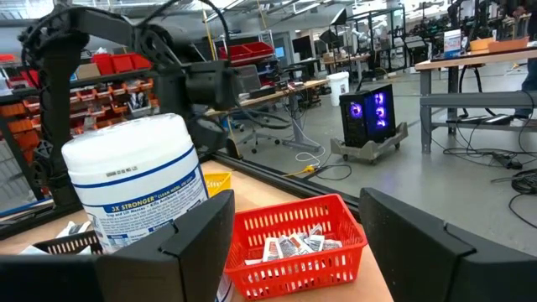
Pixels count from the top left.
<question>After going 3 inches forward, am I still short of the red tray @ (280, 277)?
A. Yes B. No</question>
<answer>A.</answer>
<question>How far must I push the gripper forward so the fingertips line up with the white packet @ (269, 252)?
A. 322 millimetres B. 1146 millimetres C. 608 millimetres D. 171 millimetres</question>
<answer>D.</answer>
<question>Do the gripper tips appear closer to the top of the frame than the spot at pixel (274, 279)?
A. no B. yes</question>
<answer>B.</answer>
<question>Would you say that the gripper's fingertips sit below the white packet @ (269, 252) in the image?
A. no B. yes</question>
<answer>A.</answer>
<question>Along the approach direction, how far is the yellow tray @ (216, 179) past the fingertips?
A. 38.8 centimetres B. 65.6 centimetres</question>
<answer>A.</answer>
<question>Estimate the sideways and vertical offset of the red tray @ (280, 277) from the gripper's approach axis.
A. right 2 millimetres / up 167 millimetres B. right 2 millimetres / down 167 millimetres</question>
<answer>B.</answer>
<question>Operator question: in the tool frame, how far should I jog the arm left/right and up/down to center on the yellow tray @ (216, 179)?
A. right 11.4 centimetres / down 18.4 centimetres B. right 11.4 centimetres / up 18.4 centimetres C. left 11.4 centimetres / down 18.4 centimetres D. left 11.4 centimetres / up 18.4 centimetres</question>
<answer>C.</answer>
